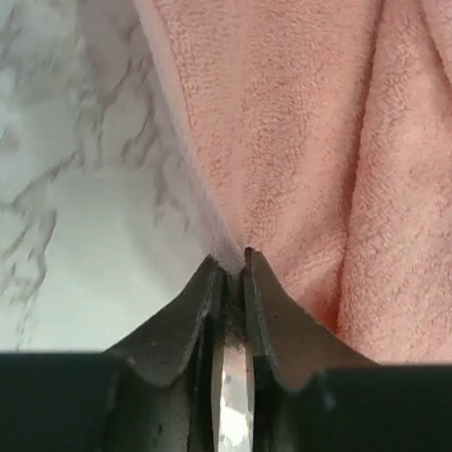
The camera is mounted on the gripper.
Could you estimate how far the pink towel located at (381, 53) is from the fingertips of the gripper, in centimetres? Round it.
9
